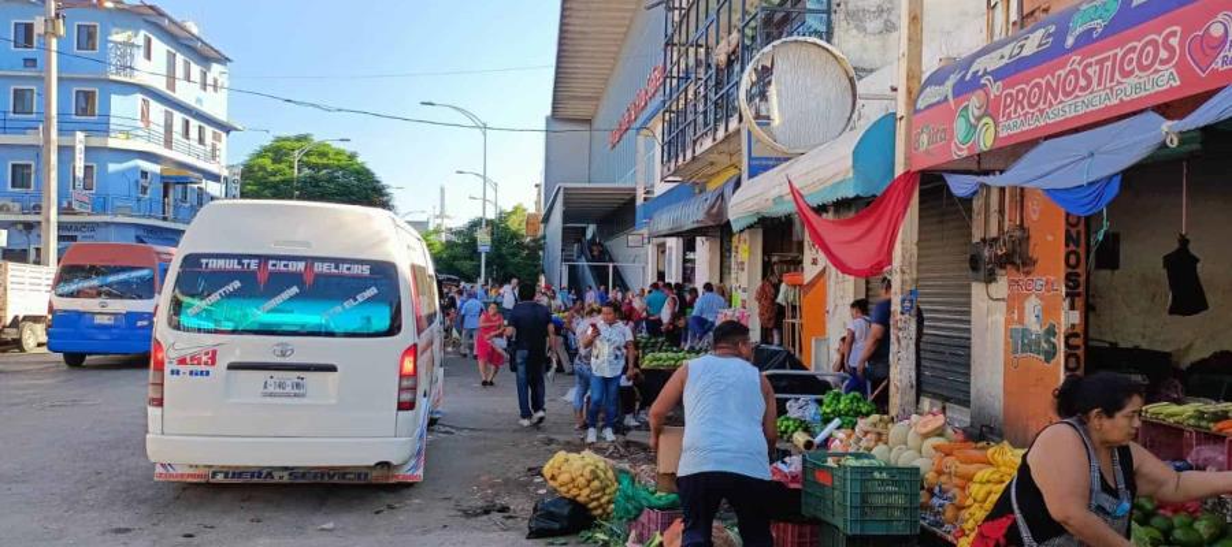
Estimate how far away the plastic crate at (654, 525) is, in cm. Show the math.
Edges: (627, 546), (667, 509)
Actual size ≈ 34.0 cm
Size in the image = √((667 − 627)² + (546 − 509)²) = 54 px
Focal length ≈ 950 px
Depth = focal length × actual size ÷ size in the image = 950 × 34.0 ÷ 54 = 598.1 cm
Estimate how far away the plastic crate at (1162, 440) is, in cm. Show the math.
Edges: (1137, 440), (1185, 440)
Actual size ≈ 31.2 cm
Size in the image = 1185 − 1137 = 48 px
Depth = focal length × actual size ÷ size in the image = 950 × 31.2 ÷ 48 = 617.5 cm
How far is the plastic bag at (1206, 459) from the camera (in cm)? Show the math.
Edges: (1186, 458), (1231, 458)
Actual size ≈ 26.6 cm
Size in the image = 1231 − 1186 = 45 px
Depth = focal length × actual size ÷ size in the image = 950 × 26.6 ÷ 45 = 561.6 cm
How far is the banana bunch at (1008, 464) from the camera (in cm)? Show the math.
Edges: (1017, 447), (1003, 481)
Actual size ≈ 23.3 cm
Size in the image = √((1017 − 1003)² + (481 − 447)²) = 37 px
Depth = focal length × actual size ÷ size in the image = 950 × 23.3 ÷ 37 = 598.2 cm
